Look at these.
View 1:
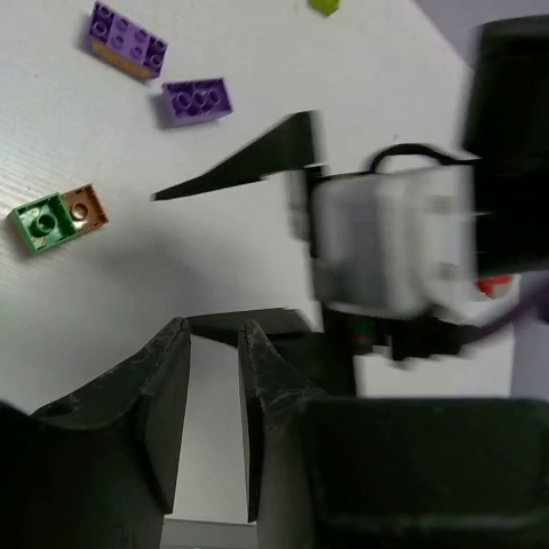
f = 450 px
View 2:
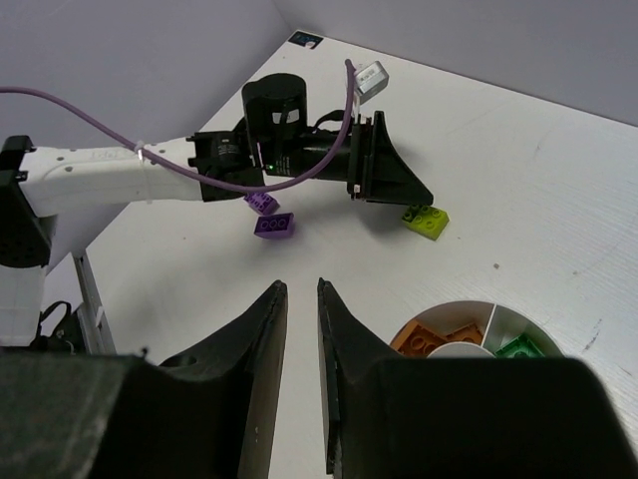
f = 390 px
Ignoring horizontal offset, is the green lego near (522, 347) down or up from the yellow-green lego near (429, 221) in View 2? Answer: Down
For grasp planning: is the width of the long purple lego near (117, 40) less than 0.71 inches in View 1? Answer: No
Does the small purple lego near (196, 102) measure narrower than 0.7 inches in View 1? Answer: No
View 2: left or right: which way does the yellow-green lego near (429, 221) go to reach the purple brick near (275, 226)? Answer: Left
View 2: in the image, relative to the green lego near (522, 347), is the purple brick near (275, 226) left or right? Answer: Left
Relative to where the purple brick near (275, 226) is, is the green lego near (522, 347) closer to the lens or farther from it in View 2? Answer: Closer
